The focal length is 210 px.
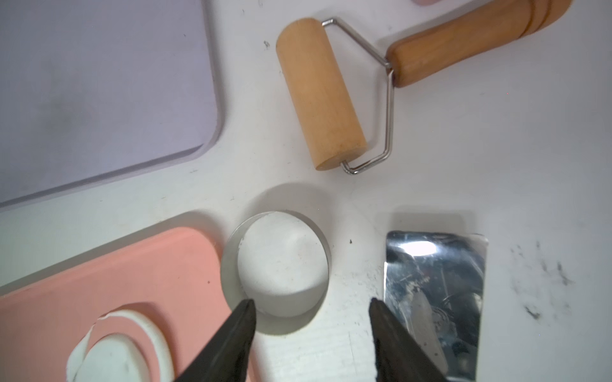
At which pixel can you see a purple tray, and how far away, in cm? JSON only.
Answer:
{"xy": [99, 82], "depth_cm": 21.9}

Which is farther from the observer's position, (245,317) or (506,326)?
(506,326)

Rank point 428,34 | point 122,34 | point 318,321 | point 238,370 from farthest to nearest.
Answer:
1. point 122,34
2. point 318,321
3. point 428,34
4. point 238,370

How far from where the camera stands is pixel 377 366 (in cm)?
8.6

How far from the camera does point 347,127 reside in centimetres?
14.0

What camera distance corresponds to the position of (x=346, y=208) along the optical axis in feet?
0.562

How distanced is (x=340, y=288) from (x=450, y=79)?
0.174m

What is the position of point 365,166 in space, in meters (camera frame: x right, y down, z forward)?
(0.043, -0.017, 0.162)

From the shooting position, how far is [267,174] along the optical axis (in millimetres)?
184

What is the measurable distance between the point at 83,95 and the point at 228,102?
0.162 metres

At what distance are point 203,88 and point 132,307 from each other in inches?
7.82

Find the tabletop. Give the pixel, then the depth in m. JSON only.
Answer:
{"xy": [530, 166], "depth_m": 0.153}

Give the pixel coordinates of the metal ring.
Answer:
(228, 271)

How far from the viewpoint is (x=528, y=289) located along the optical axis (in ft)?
0.489

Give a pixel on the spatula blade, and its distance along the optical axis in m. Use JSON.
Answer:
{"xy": [437, 280], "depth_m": 0.149}

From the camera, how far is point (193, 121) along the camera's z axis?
19.8 cm

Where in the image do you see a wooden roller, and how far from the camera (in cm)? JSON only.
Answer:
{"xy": [322, 92], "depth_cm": 14.3}

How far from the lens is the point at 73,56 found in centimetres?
22.7

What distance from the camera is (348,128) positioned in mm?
140

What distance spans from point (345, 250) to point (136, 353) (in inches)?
8.09

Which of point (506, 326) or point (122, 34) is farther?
point (122, 34)

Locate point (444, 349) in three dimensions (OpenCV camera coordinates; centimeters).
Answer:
(9.6, 10.5, 15.1)
